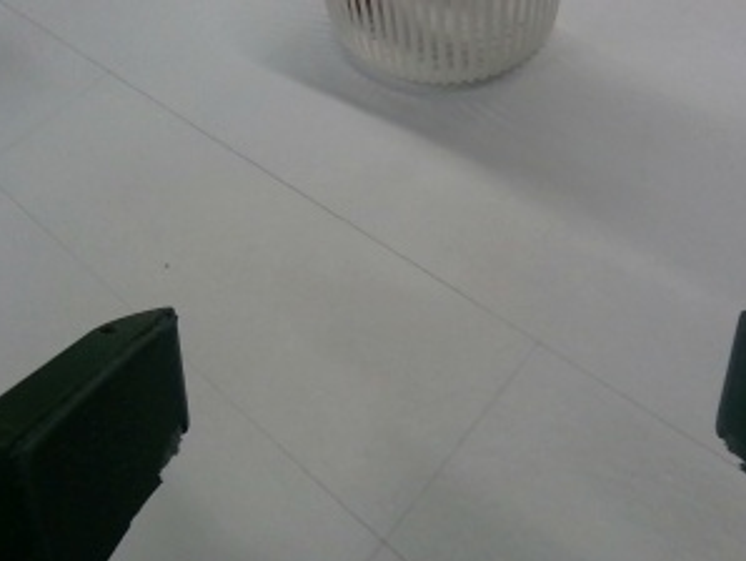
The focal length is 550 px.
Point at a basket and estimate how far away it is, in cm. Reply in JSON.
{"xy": [441, 38], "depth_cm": 25.5}
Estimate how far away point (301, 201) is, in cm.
25.8
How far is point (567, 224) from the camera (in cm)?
23.3
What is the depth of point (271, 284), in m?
0.24
